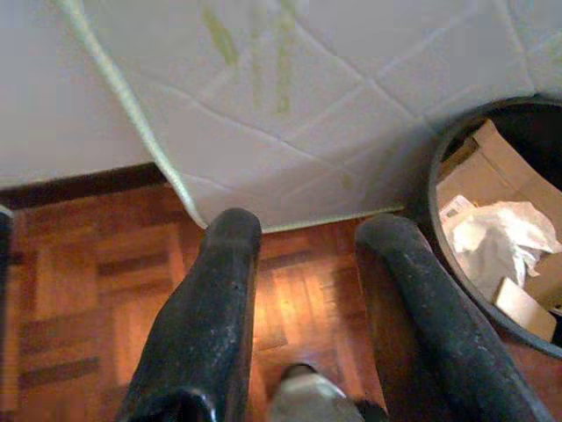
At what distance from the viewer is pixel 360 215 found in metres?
0.647

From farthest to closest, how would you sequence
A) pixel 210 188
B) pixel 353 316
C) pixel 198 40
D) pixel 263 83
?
1. pixel 353 316
2. pixel 210 188
3. pixel 263 83
4. pixel 198 40

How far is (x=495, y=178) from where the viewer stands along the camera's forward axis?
0.472 metres

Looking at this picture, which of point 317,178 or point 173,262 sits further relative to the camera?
point 173,262

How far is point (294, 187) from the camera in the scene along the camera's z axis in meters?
0.481

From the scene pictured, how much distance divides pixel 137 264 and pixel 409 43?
54.0 centimetres

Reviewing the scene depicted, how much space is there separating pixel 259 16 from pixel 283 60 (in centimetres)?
4.4

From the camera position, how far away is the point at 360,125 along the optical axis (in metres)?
0.377

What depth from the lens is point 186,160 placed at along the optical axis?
37.0 centimetres

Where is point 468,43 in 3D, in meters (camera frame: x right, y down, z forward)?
(0.155, -0.141, 0.301)

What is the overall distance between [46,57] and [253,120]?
0.768 ft

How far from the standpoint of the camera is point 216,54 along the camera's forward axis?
10.05 inches

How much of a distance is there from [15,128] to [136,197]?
226 mm

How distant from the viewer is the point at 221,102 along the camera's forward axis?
30.1cm

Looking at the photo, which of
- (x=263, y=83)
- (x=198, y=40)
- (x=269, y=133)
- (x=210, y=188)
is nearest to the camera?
(x=198, y=40)

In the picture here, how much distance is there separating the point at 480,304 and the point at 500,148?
225mm

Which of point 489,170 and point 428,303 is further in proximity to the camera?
point 489,170

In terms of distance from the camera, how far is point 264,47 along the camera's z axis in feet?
0.847

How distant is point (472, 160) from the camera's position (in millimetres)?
458

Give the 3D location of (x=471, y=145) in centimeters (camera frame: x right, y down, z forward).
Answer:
(23.3, -8.1, 44.7)

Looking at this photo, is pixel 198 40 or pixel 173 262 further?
pixel 173 262

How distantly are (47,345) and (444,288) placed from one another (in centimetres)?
69.2

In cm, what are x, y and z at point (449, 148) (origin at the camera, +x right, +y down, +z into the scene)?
(19.3, -7.3, 42.0)
